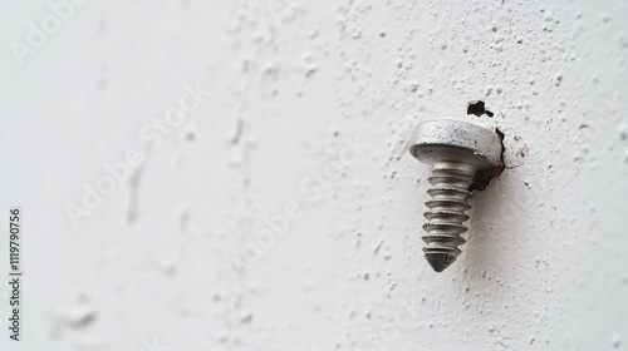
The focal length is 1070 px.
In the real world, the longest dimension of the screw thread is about 2 cm.
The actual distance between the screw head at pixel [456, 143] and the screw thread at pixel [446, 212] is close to 1 cm.
